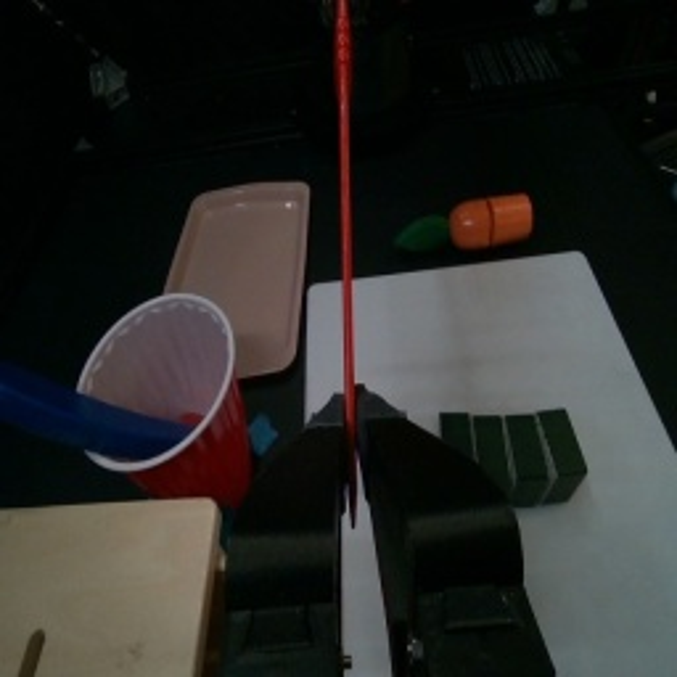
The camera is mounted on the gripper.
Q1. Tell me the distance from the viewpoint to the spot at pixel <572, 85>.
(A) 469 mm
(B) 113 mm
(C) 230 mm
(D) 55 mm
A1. (A) 469 mm

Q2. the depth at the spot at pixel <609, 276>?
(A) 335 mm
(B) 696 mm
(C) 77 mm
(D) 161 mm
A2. (A) 335 mm

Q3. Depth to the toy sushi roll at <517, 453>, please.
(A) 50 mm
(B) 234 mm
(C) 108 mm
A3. (B) 234 mm

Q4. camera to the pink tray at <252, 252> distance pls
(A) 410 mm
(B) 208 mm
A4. (A) 410 mm

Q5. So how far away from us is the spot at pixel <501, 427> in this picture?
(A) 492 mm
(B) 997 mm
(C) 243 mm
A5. (C) 243 mm

